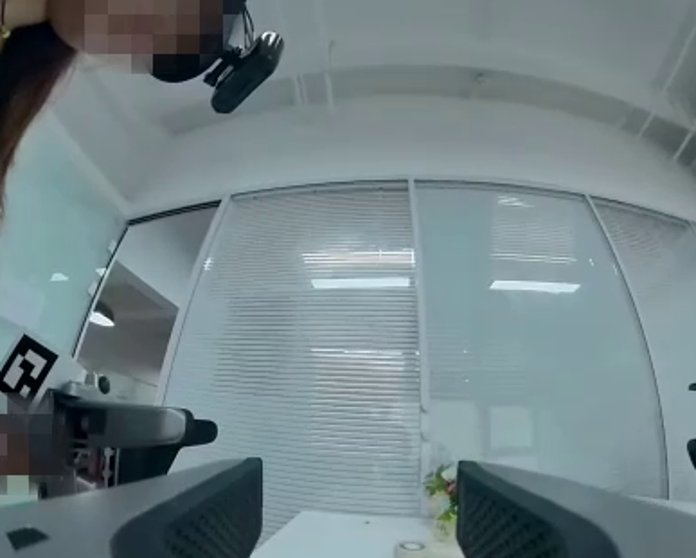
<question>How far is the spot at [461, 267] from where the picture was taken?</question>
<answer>Around 115.2 cm.</answer>
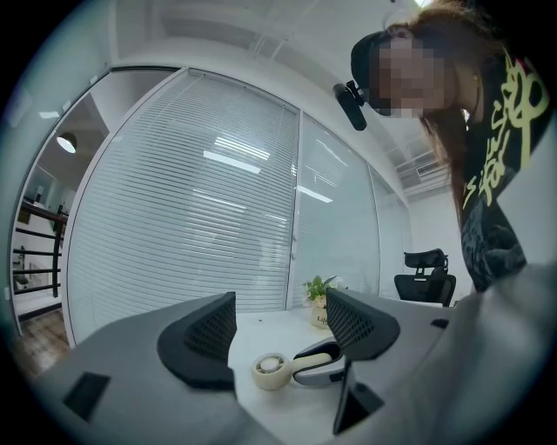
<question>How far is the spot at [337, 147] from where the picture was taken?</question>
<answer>Around 116.2 cm.</answer>
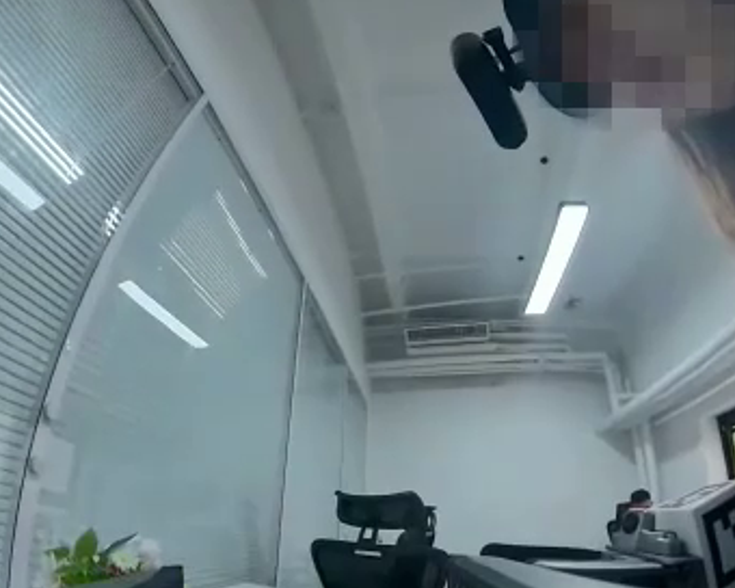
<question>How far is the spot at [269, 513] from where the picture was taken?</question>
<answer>Around 104.0 cm.</answer>
